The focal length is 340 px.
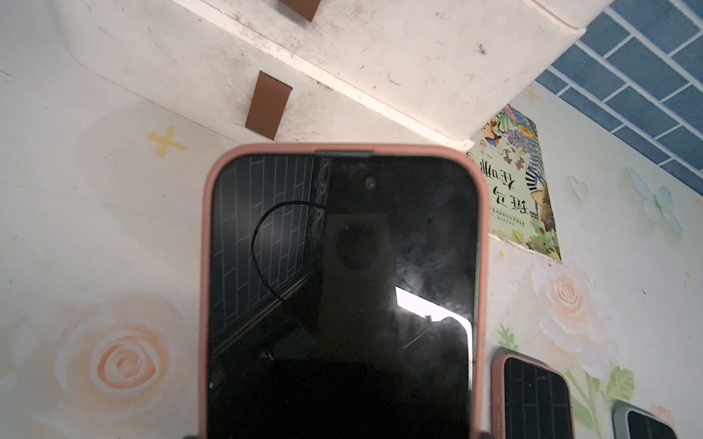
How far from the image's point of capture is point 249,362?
3.00 inches

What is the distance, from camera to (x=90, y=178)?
0.19m

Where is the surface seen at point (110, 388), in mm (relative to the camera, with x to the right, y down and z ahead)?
(-119, 78, 154)

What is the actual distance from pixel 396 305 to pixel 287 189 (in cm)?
3.6

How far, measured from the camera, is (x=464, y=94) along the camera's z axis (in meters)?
0.20

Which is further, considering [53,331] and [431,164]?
[53,331]

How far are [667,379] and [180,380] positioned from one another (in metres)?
0.48

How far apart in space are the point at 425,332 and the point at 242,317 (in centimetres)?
4.4

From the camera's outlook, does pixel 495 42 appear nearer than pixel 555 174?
Yes

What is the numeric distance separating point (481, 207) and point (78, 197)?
0.688ft

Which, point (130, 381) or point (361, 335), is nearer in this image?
point (361, 335)

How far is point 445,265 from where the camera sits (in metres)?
0.08

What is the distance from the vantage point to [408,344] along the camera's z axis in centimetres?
7.8

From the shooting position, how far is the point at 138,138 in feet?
0.69

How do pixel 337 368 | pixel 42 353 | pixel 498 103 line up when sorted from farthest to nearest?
pixel 498 103
pixel 42 353
pixel 337 368

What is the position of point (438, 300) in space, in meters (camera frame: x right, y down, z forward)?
(0.020, 0.018, 0.080)

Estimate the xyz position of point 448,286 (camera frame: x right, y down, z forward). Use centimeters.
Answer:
(2.3, 1.5, 8.0)

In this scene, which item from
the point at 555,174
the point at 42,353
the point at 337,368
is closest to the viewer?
the point at 337,368

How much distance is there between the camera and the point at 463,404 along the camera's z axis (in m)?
0.08

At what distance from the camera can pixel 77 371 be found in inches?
5.95

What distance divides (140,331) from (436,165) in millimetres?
172

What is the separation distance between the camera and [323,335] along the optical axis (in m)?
0.08

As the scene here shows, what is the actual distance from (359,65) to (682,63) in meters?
0.54
